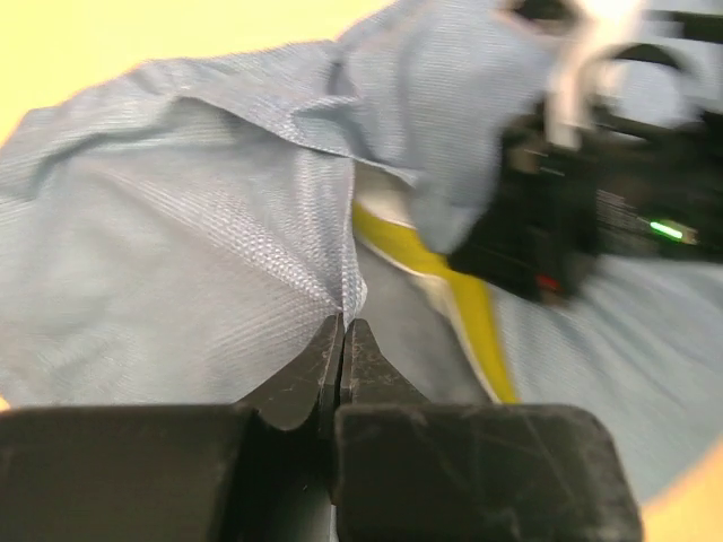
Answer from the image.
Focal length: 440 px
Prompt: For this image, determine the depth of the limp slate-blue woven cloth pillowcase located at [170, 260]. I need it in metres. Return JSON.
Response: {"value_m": 0.230}

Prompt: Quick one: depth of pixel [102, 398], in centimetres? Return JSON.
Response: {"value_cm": 23.0}

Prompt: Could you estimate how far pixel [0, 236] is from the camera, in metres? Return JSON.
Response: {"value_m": 0.241}

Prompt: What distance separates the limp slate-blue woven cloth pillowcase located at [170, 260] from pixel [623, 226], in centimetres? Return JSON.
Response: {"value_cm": 21.5}

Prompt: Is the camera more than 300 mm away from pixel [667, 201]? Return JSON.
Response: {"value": false}

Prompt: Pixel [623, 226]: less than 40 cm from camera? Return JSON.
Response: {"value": true}

